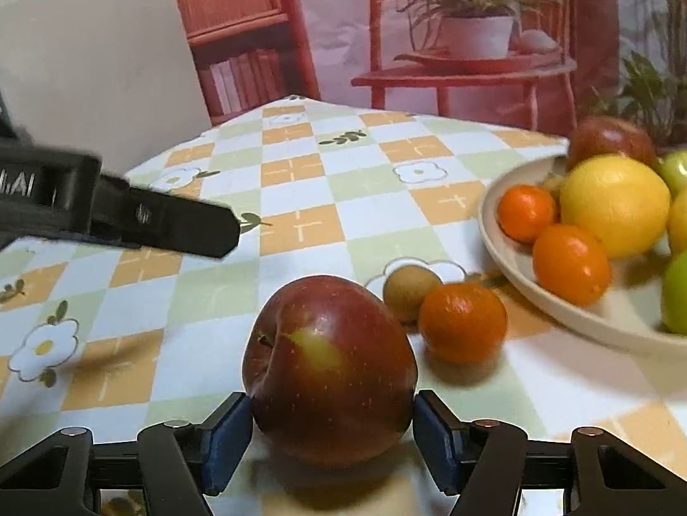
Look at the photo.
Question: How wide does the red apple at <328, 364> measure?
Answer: 4.8 centimeters, roughly.

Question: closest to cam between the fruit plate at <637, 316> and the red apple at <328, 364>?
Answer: The red apple is nearer.

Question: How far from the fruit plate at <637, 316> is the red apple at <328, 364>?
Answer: It's about 16.6 centimeters.

